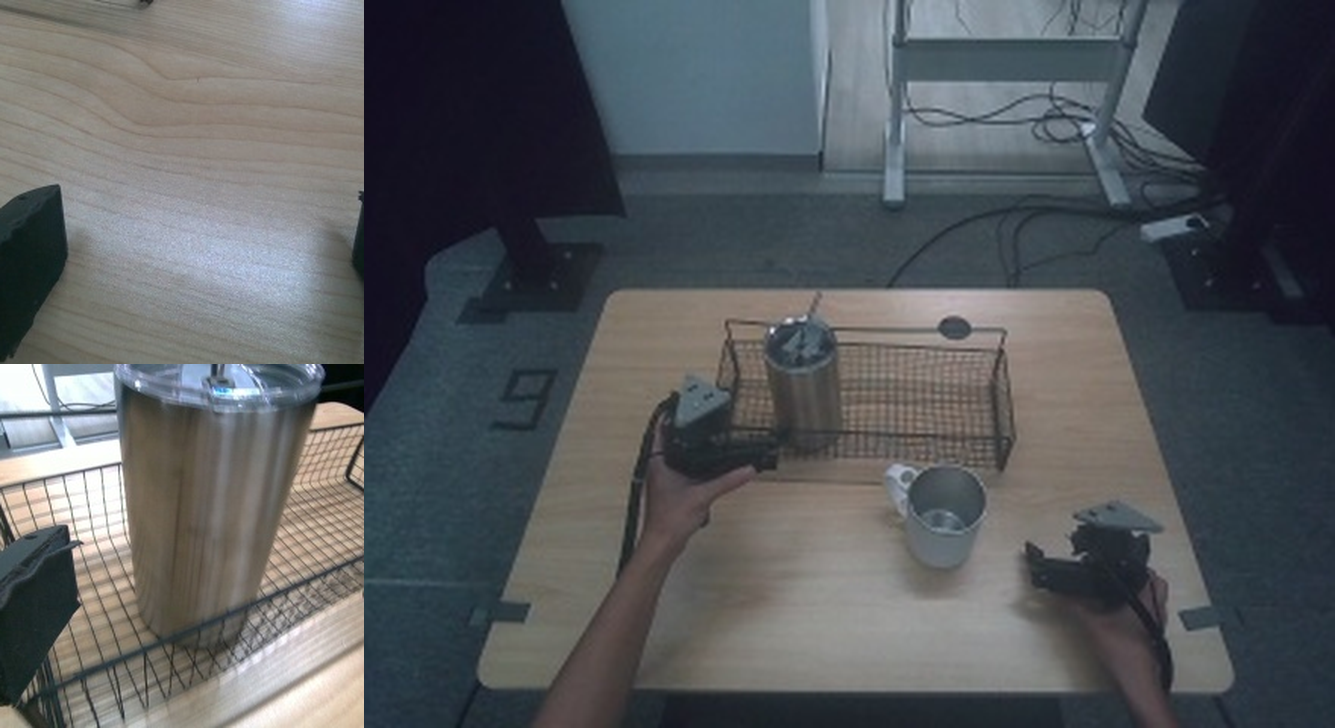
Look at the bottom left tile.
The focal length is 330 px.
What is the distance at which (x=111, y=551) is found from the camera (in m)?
0.286

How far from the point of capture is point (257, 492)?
0.452 ft

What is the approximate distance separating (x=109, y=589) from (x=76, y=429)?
72.82 inches

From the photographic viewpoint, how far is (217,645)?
0.737 ft

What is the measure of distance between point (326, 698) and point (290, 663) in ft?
0.097

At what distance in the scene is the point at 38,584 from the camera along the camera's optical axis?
0.076 meters

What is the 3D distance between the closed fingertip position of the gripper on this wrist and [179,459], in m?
0.043

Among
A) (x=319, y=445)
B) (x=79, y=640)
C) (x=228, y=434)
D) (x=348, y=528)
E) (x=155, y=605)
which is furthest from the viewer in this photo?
(x=319, y=445)

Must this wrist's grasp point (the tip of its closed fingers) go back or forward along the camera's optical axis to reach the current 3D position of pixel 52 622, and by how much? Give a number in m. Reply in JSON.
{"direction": "back", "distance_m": 0.029}

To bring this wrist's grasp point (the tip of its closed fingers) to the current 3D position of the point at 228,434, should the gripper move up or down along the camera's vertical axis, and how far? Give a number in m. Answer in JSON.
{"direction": "up", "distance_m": 0.042}

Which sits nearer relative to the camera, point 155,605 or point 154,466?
point 154,466

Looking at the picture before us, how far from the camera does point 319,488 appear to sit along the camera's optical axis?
0.370 metres

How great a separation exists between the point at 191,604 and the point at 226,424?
103mm

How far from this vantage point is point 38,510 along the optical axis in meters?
0.323

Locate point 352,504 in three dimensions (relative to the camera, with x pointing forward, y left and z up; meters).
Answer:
(0.352, -0.189, 0.046)

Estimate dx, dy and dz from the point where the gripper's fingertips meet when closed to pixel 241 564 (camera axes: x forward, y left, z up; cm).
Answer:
(5.7, -1.5, -0.8)

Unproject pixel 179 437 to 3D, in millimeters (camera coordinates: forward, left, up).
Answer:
(122, 1, 40)

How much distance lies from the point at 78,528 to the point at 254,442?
0.222 metres

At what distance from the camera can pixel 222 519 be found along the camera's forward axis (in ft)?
0.469

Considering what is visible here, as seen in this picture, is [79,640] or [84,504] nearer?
[79,640]

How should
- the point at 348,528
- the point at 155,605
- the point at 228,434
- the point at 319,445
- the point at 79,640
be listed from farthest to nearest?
the point at 319,445 > the point at 348,528 > the point at 79,640 > the point at 155,605 > the point at 228,434

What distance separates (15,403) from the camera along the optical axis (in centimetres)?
209.0

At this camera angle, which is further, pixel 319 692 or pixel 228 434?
pixel 319 692

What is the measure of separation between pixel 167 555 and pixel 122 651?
9.0 centimetres

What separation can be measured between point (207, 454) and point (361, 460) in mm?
386

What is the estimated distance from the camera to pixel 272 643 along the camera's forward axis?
9.02 inches

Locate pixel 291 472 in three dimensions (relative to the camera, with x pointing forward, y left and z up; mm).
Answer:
(147, -50, 33)
